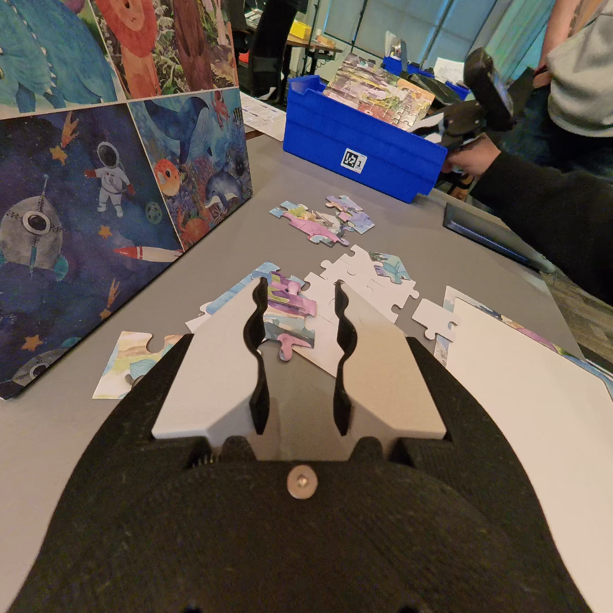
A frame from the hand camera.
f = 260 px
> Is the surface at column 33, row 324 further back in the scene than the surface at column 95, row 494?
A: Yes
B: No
A: Yes
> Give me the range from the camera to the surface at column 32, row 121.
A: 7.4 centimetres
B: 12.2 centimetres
B: 12.2 centimetres
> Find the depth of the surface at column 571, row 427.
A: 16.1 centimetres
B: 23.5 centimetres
B: 23.5 centimetres
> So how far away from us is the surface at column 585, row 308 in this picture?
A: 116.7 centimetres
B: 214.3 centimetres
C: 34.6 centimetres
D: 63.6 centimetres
B: 214.3 centimetres
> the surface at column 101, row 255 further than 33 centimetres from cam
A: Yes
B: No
B: No
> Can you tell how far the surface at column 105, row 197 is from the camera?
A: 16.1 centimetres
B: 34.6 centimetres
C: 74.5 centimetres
A: 16.1 centimetres
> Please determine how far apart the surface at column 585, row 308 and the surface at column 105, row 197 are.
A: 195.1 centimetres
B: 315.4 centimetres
B: 315.4 centimetres
